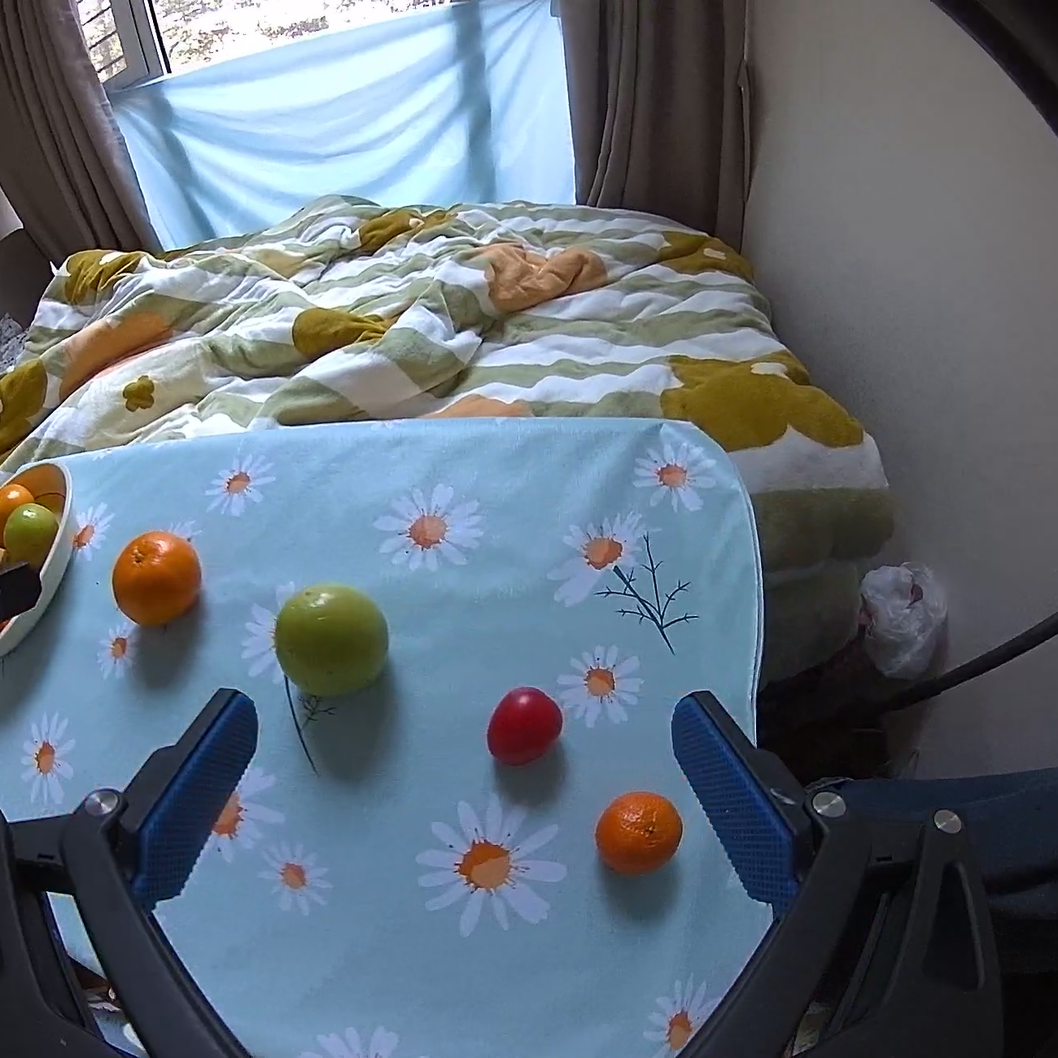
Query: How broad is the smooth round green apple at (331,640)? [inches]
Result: 2.0 in
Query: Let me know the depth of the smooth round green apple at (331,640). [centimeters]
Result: 20.7 cm
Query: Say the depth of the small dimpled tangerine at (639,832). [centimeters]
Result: 16.4 cm
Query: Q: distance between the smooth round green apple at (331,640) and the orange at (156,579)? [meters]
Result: 0.122 m
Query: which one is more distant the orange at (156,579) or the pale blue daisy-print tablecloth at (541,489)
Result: The pale blue daisy-print tablecloth
